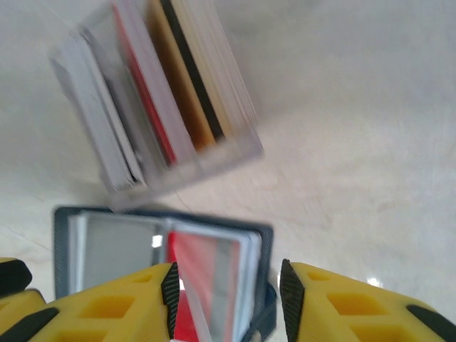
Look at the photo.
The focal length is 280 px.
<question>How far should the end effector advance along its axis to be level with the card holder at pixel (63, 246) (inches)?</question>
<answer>4.4 in</answer>
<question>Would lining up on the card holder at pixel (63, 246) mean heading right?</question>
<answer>no</answer>
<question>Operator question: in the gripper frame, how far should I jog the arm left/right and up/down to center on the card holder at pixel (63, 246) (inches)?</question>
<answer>left by 5.4 in and down by 3.4 in</answer>
